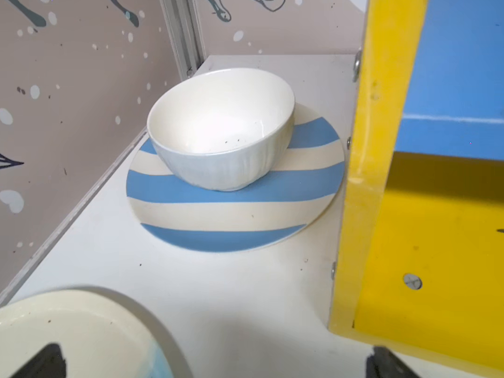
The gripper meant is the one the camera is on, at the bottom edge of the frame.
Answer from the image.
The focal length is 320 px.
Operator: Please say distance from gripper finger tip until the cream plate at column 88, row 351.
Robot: The cream plate at column 88, row 351 is 0.143 meters away.
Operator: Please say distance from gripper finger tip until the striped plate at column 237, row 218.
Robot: The striped plate at column 237, row 218 is 0.163 meters away.
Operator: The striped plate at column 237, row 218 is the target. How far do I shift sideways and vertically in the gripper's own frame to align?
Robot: Go 0.015 meters right and 0.053 meters down.
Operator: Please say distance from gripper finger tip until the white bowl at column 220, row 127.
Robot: The white bowl at column 220, row 127 is 0.233 meters away.
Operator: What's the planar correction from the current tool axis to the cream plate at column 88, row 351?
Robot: You'd move 0.082 meters left and 0.093 meters down.
